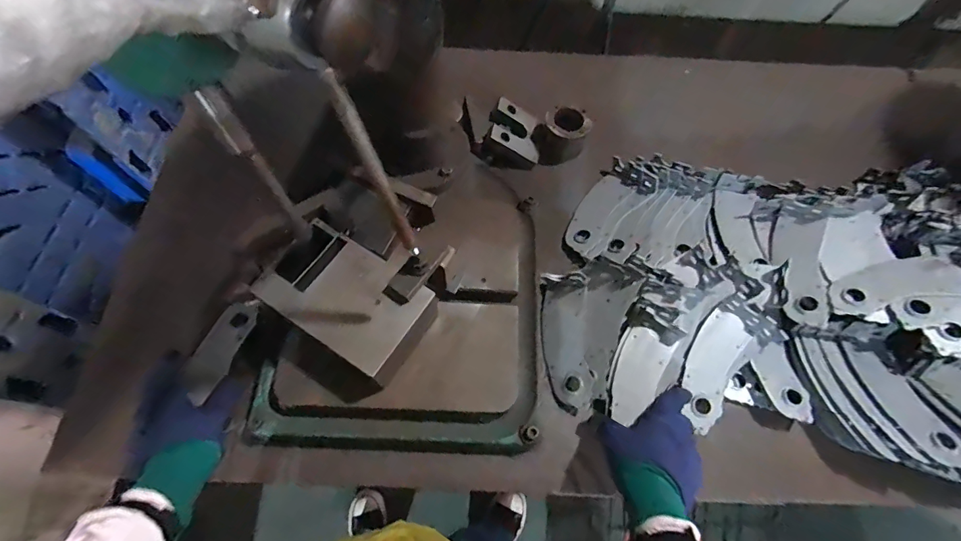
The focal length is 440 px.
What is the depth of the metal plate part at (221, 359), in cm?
60.2
